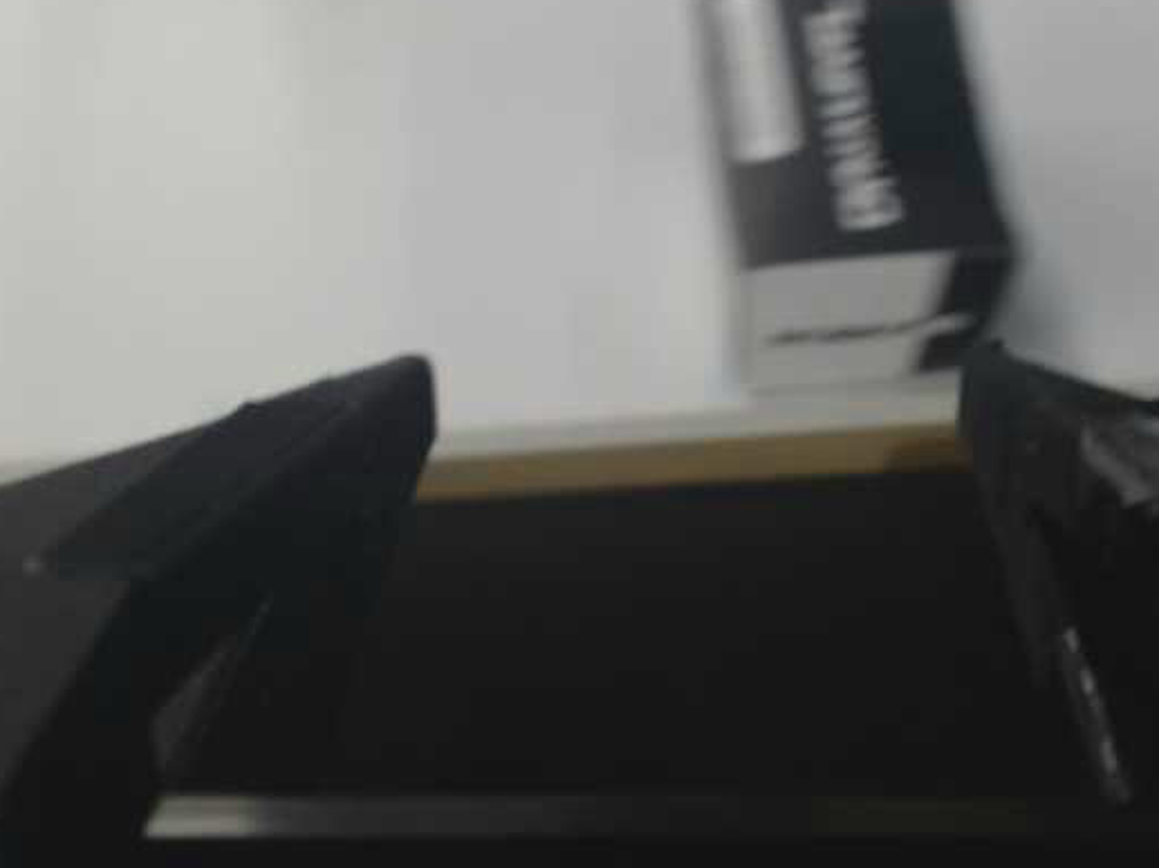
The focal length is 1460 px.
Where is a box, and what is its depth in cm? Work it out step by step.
Location: (861, 162)
Edge pixels: (721, 193), (989, 161)
Size in the image = sqrt((989 - 721)^2 + (193 - 161)^2) = 270 px
Actual size: about 4.6 cm
Distance from the camera = focal length * actual size / size in the image = 1460 * 4.6 / 270 = 24.9 cm
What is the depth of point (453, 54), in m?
0.328
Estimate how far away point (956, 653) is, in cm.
37.4
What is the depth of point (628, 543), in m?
0.390
